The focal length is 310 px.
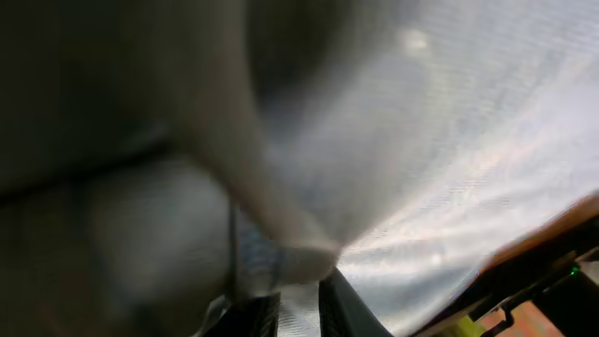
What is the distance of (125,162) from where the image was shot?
60mm

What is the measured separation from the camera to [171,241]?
0.251 feet

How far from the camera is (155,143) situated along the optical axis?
0.198 ft

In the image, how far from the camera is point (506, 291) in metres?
0.317

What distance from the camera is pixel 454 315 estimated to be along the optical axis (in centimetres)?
31.2

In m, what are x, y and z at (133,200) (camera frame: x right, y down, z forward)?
(-0.036, 0.007, 0.065)

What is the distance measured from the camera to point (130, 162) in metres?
0.060

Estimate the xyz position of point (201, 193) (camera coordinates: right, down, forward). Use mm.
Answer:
(-24, 6, 72)

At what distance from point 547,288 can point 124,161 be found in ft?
1.364

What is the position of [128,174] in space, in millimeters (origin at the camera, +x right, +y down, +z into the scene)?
(-35, 1, 61)

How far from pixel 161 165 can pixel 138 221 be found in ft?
0.052

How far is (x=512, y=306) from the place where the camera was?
326 millimetres

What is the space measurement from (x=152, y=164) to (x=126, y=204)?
0.011 metres

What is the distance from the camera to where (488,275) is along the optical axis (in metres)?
0.302

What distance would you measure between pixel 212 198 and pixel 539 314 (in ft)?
1.334

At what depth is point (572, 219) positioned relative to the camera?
1.037ft
